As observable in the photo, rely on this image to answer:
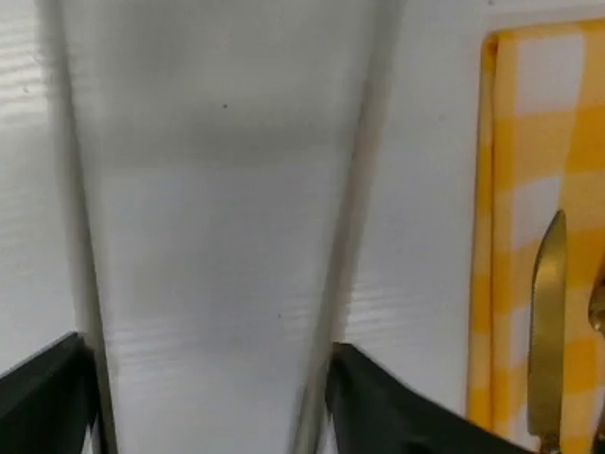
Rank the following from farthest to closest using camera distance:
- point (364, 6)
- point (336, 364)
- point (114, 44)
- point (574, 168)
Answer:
point (574, 168) → point (364, 6) → point (114, 44) → point (336, 364)

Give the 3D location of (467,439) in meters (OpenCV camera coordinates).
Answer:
(0.023, 0.030, 0.086)

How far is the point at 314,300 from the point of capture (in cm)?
24.3

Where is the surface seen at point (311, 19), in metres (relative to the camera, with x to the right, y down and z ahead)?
(0.003, -0.070, 0.216)

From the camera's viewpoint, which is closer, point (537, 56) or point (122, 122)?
point (122, 122)

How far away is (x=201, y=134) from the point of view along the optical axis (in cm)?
21.5

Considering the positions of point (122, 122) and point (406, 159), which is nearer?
point (122, 122)

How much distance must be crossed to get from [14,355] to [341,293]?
0.13 metres

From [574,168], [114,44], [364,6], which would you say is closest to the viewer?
[114,44]

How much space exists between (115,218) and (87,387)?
0.09 meters

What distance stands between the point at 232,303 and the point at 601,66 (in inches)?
6.26

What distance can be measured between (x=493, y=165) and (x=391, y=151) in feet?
0.13

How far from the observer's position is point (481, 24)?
233 mm

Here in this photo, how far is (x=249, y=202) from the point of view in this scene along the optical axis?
0.23m

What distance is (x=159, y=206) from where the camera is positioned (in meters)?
0.22

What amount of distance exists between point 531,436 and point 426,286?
0.10 meters

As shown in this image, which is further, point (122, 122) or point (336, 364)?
point (122, 122)

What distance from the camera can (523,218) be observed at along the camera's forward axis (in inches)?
9.92

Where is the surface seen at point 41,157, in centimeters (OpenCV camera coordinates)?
(-8.9, -2.4, 20.1)

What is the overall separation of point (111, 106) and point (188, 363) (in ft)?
0.33

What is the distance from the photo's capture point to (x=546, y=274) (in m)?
0.26

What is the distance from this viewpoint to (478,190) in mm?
248

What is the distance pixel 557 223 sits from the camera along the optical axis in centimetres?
25.6
